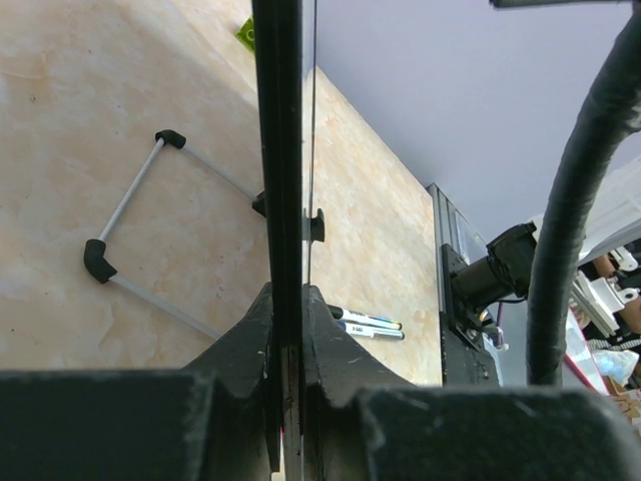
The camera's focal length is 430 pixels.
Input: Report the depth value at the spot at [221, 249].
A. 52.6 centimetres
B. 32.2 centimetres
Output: B
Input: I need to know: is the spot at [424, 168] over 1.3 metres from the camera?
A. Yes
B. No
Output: B
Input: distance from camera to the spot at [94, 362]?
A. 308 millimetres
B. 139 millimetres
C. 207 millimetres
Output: C
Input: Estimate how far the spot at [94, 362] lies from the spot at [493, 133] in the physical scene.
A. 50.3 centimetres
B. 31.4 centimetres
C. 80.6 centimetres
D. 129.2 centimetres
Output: C
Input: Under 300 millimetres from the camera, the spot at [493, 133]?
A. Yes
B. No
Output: B
